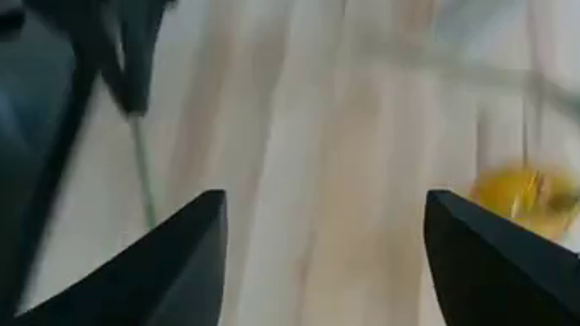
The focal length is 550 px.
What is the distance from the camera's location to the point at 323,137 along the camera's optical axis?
0.454 meters

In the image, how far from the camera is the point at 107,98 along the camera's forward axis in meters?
0.435

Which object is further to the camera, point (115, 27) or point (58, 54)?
point (58, 54)

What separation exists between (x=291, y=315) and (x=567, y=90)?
0.335 m

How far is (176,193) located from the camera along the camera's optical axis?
0.418m

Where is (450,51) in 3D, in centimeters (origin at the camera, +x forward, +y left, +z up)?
(50.7, -14.9, 10.4)

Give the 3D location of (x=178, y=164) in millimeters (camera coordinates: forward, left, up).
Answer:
(426, 86, -1)

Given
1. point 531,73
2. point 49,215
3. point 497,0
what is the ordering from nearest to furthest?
point 49,215 → point 497,0 → point 531,73

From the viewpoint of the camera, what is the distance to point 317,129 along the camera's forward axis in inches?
17.97

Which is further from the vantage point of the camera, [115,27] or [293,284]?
[293,284]

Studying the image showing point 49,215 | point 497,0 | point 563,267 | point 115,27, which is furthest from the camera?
point 497,0

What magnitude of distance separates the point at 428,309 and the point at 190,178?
20.6cm

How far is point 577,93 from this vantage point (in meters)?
0.515

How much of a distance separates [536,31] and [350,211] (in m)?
0.275

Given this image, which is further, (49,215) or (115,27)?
(49,215)

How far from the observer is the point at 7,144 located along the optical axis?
41.9 centimetres

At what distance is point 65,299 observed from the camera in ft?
0.214

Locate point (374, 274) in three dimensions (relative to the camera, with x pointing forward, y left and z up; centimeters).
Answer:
(42.3, -6.4, -8.4)

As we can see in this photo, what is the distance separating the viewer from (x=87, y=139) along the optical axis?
1.383ft

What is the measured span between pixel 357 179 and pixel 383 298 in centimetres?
9.3

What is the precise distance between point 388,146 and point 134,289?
40.9cm

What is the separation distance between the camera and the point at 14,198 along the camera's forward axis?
0.401 metres

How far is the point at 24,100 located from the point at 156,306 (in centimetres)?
41.9
